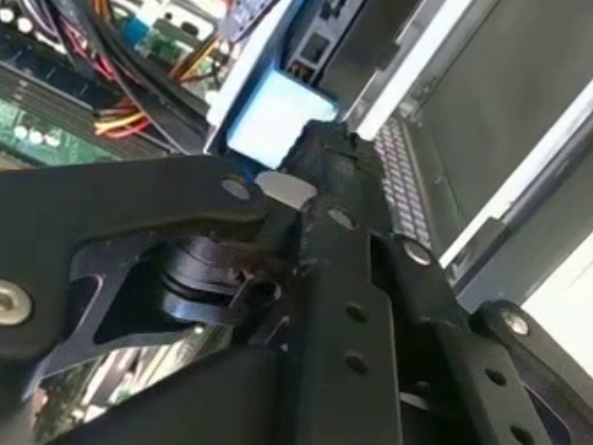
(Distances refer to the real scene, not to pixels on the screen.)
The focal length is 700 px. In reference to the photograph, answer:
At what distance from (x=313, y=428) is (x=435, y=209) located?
21.5cm

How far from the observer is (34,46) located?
31.9cm

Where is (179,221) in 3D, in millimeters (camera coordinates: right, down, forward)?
(-17, 0, 99)

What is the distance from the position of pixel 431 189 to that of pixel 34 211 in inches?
8.75

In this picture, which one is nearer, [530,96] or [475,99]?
[530,96]

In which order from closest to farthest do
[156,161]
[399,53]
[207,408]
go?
[207,408]
[156,161]
[399,53]

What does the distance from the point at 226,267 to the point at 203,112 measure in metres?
0.18

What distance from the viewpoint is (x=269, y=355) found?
0.285ft

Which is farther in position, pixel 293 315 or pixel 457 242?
pixel 457 242

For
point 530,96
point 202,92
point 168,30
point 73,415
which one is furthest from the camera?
point 73,415

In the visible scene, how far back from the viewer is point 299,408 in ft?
0.23

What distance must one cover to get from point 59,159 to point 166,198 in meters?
0.28

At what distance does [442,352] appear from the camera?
96 mm

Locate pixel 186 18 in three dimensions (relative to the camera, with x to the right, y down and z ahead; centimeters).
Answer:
(-5.2, -9.7, 32.9)

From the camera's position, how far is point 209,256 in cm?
10.8

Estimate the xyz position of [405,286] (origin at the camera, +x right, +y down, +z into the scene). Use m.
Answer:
(0.018, 0.010, 0.115)

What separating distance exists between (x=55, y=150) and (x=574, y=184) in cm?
26.6

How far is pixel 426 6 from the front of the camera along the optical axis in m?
0.18

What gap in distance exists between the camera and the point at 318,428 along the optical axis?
70 mm

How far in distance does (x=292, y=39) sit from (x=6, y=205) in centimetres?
12.5

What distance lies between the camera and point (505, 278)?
0.664 ft

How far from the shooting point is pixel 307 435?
0.07 m
